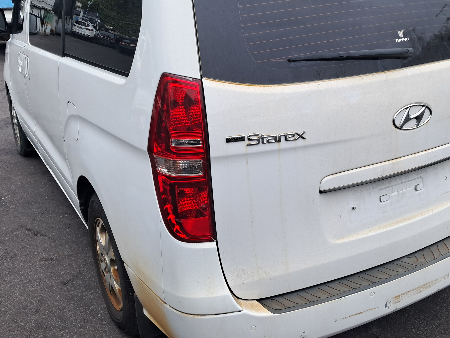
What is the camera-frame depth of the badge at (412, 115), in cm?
188.6
